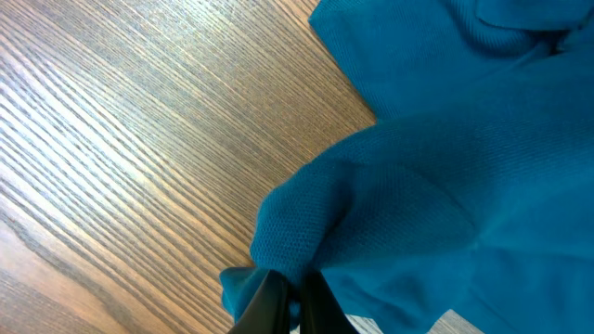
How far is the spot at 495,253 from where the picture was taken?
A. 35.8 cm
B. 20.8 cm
B. 20.8 cm
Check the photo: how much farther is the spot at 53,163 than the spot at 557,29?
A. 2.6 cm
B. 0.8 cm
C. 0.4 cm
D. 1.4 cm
A. 2.6 cm
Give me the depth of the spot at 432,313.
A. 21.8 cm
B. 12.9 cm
A. 21.8 cm
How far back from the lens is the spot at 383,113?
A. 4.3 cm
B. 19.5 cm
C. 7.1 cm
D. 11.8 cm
B. 19.5 cm
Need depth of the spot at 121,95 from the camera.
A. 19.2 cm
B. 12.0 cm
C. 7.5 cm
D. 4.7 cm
A. 19.2 cm
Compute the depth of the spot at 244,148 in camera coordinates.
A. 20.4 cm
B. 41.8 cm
A. 20.4 cm
